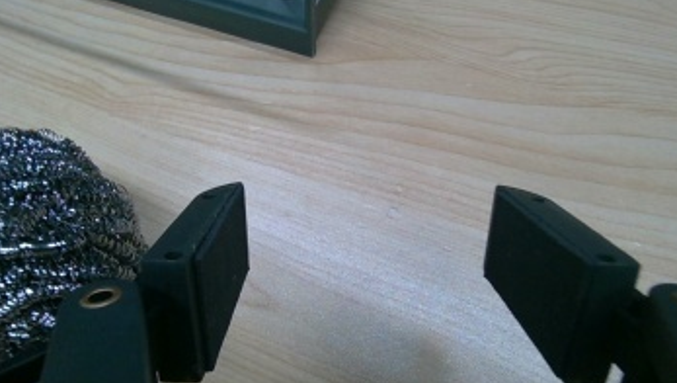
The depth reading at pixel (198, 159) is sixteen centimetres.
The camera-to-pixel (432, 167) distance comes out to sixteen centimetres.
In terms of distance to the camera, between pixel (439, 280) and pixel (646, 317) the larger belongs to pixel (439, 280).
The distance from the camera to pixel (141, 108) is eighteen centimetres.
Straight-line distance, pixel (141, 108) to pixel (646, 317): eighteen centimetres.
